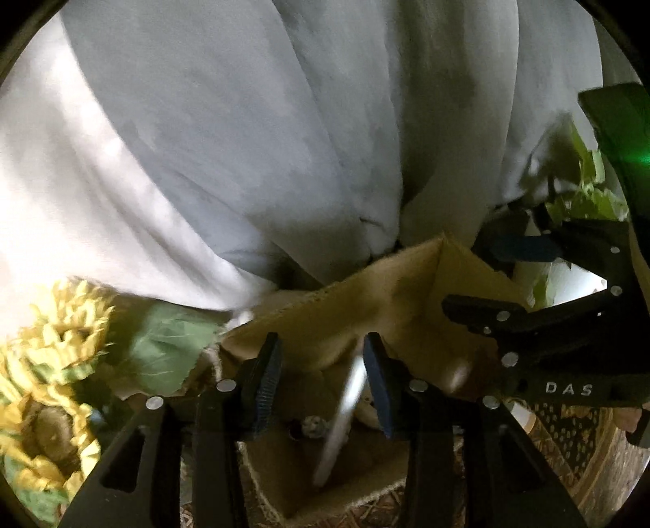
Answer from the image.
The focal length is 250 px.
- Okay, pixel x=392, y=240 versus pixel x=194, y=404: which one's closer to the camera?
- pixel x=194, y=404
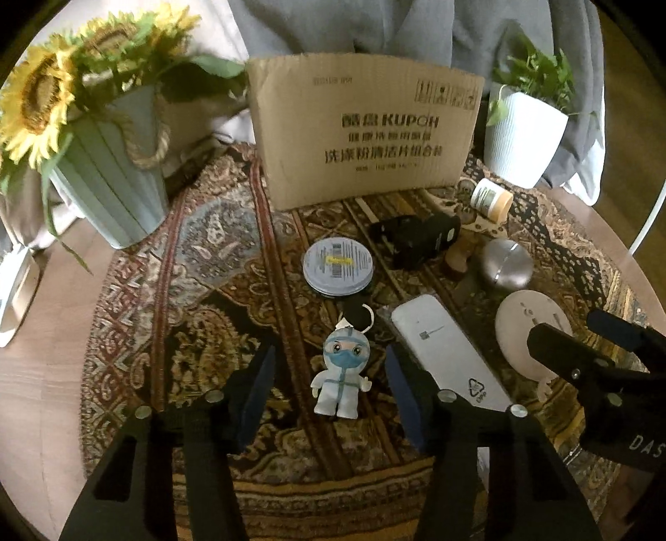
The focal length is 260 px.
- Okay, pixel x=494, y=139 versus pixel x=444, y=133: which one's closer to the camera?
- pixel x=444, y=133
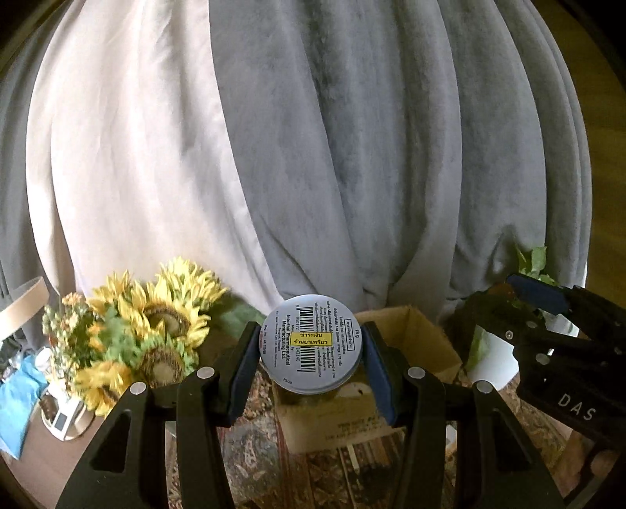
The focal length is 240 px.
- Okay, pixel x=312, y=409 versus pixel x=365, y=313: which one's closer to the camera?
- pixel x=312, y=409
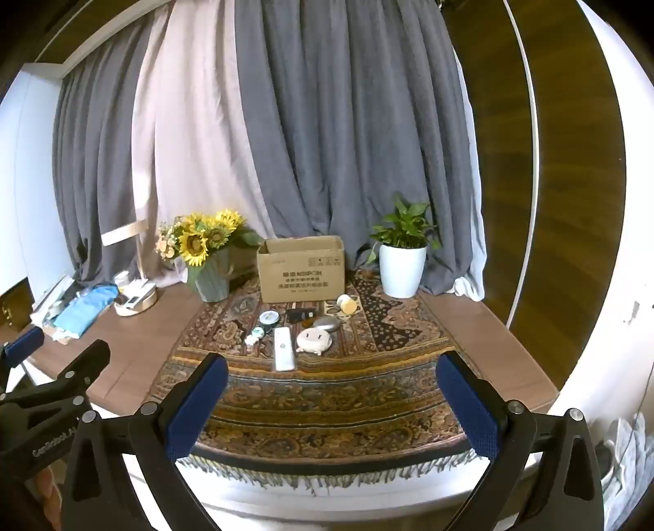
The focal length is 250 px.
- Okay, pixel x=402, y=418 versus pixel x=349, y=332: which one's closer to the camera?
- pixel x=402, y=418
